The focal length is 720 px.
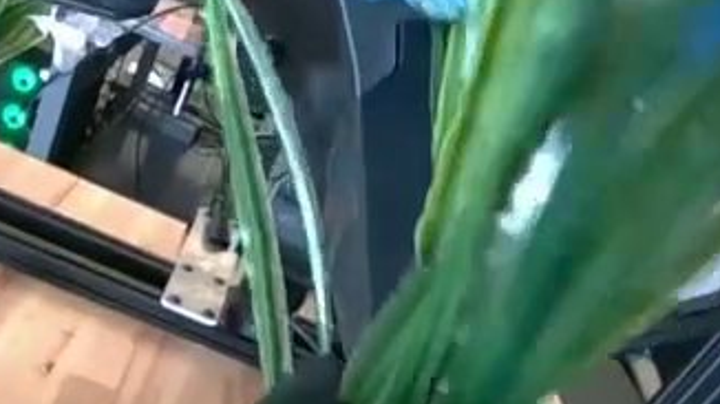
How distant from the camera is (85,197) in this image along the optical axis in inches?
27.36

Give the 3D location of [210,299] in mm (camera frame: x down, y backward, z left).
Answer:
(85, -615, 130)

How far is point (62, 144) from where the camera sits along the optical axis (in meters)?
1.825

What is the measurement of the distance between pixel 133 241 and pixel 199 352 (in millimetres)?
146

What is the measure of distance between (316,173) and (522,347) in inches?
2.40

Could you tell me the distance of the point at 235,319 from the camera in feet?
1.992

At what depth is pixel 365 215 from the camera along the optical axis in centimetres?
10.9

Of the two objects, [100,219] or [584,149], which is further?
[100,219]

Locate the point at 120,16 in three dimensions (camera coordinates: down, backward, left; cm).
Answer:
(-4.1, -15.9, 5.3)

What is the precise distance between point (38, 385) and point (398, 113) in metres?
0.448

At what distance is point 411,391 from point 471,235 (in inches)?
0.78

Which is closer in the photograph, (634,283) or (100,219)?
(634,283)

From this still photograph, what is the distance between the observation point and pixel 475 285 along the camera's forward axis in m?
0.079

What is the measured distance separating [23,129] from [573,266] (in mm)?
1968

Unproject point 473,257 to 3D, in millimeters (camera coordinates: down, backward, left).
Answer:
(6, -80, -13)

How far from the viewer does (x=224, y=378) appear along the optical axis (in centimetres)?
56.8

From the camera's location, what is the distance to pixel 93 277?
1.905 ft

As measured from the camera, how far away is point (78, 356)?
20.12 inches

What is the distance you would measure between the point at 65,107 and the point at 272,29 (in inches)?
67.37

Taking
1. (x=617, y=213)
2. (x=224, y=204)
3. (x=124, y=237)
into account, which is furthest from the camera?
(x=224, y=204)

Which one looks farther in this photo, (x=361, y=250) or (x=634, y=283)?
(x=361, y=250)

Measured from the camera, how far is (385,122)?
110 mm

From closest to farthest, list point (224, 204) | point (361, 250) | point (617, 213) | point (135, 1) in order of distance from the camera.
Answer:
1. point (617, 213)
2. point (361, 250)
3. point (135, 1)
4. point (224, 204)
